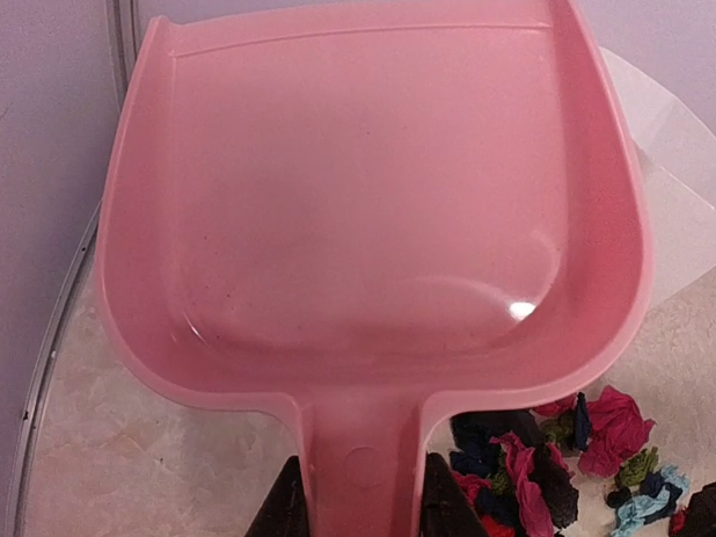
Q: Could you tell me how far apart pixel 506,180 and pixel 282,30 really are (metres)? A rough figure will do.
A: 0.09 metres.
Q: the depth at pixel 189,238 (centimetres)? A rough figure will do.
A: 12 centimetres.
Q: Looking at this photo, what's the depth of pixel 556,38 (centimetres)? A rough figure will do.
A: 11 centimetres.
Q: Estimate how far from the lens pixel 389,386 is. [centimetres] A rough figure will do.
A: 8 centimetres.
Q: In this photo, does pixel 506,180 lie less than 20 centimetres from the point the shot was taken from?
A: Yes.
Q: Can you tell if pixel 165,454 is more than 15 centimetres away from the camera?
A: Yes.
